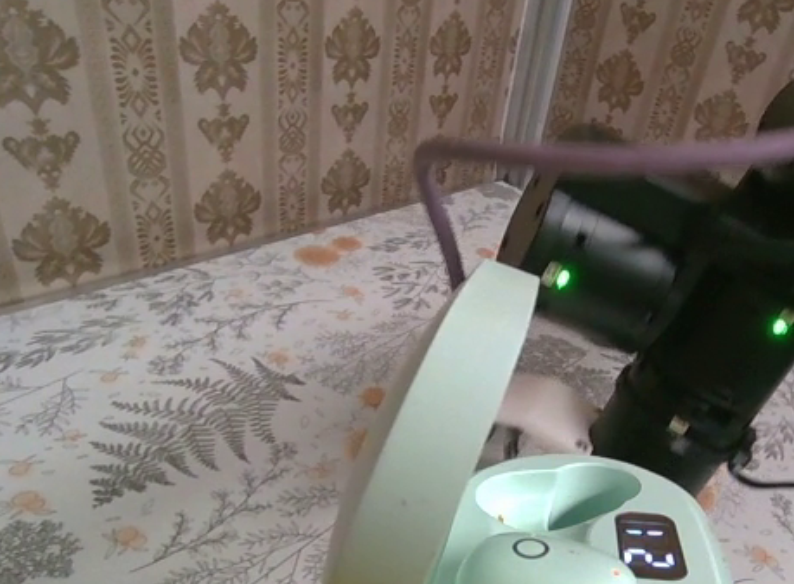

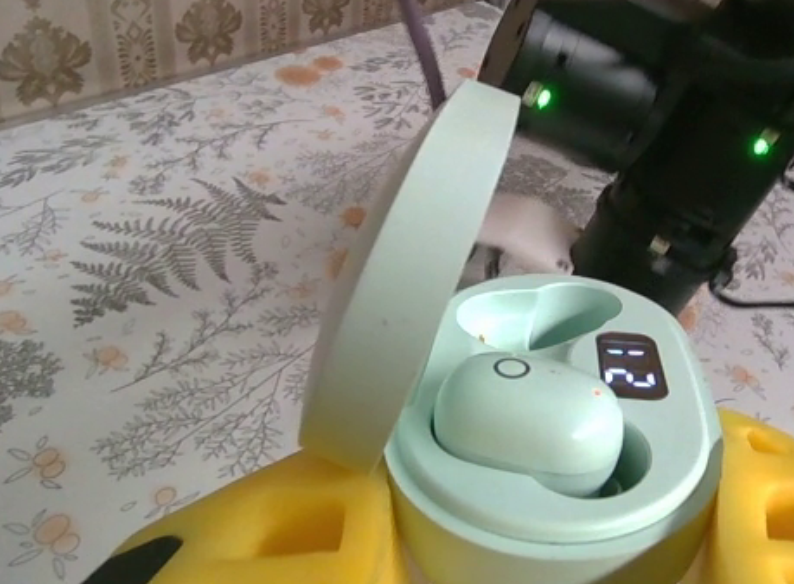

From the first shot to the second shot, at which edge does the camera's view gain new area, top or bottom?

bottom

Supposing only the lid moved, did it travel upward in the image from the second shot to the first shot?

no

